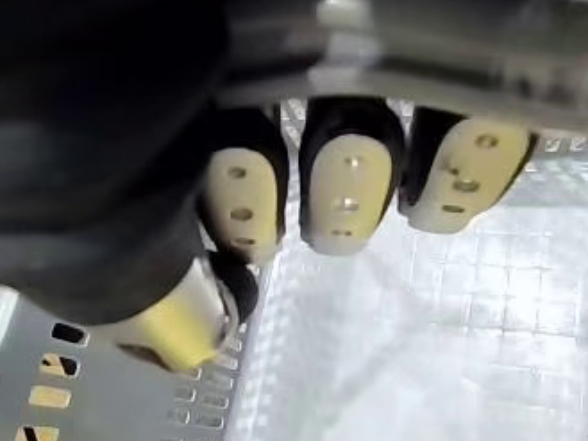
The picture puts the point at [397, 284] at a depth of 34.6 cm.
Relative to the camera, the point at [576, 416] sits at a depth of 28.2 cm.
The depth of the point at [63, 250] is 6.4 cm.
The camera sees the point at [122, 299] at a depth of 7.5 cm.
